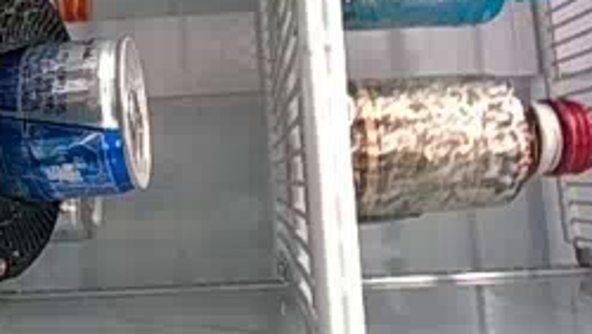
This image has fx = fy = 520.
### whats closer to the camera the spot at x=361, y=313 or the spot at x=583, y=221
The spot at x=361, y=313 is nearer the lens.

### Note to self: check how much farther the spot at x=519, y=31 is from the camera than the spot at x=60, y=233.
Something like 19.1 cm.

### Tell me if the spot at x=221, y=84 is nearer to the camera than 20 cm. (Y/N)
N

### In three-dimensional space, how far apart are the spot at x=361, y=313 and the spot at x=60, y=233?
Somewhere around 24.8 cm.

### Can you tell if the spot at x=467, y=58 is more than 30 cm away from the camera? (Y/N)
Y

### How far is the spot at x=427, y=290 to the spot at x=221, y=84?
About 26.9 cm apart.

